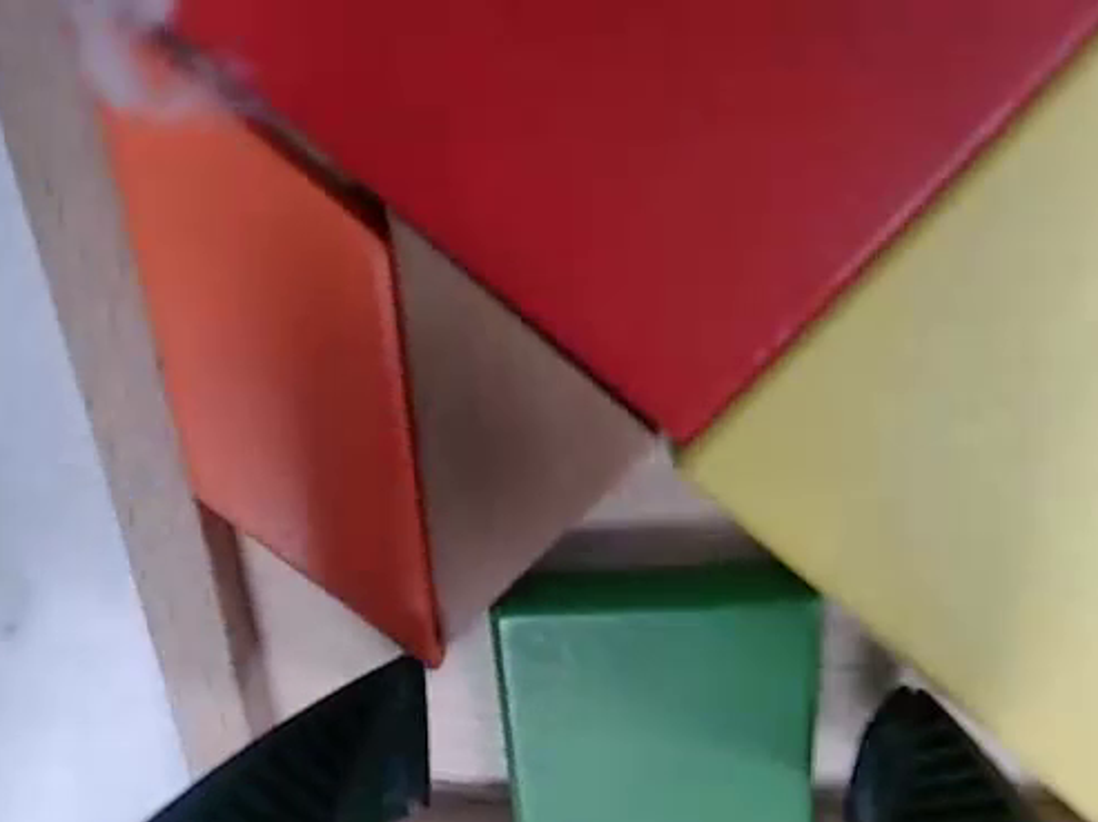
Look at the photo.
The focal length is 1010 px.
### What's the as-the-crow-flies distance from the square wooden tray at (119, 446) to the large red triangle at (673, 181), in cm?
~6.8 cm

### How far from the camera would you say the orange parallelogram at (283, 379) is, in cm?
~11.1 cm

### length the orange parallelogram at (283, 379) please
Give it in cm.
~5.6 cm

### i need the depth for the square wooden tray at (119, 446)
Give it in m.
~0.119 m

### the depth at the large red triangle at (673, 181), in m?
~0.097 m

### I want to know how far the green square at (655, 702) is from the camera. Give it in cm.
~12.6 cm

